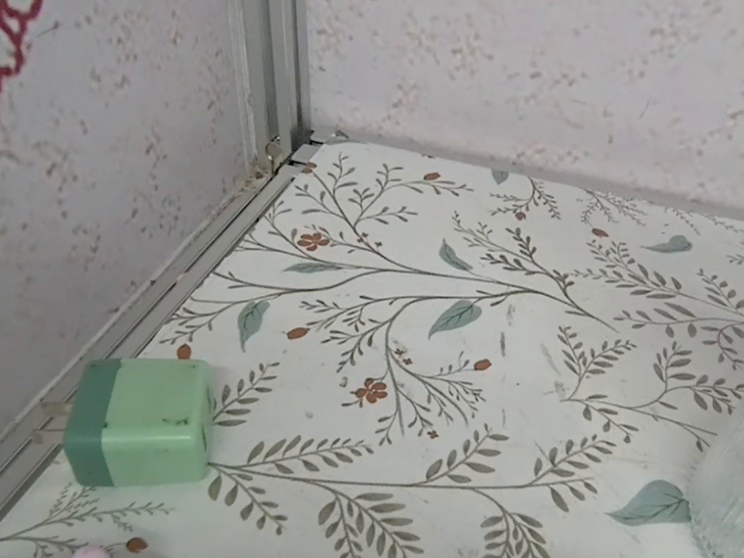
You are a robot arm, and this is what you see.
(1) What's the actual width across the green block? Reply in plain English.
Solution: The green block has a width of 4.5 centimeters.
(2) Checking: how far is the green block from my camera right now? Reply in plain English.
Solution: Measured from the camera, the green block is 23.2 centimeters away.
